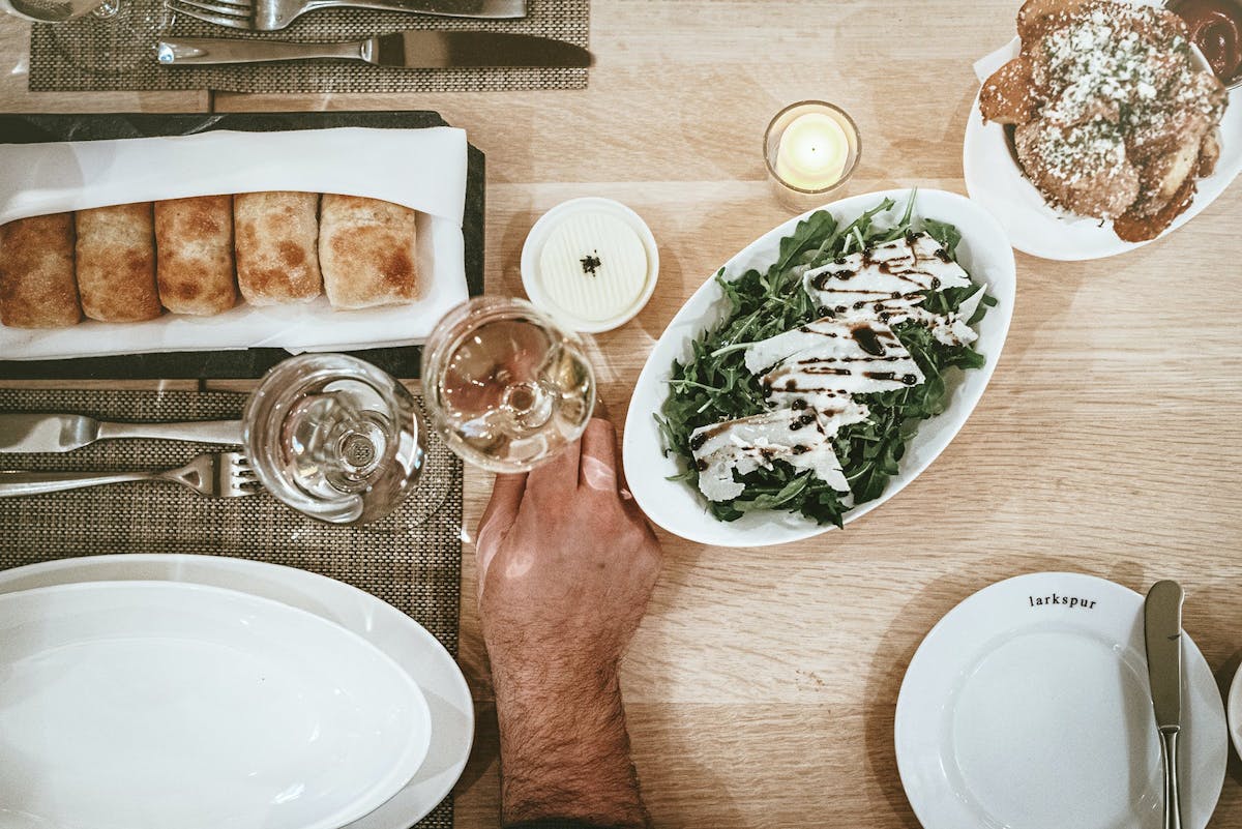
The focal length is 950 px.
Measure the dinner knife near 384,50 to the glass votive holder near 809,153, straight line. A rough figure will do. 23 cm.
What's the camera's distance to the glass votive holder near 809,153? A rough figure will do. 49 cm.
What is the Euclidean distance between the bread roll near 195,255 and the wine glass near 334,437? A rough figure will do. 12 cm.
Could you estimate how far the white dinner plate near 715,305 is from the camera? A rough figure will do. 48 cm.
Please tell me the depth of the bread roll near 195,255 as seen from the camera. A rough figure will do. 49 cm.
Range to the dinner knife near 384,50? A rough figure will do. 51 cm.
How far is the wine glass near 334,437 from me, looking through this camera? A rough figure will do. 48 cm.
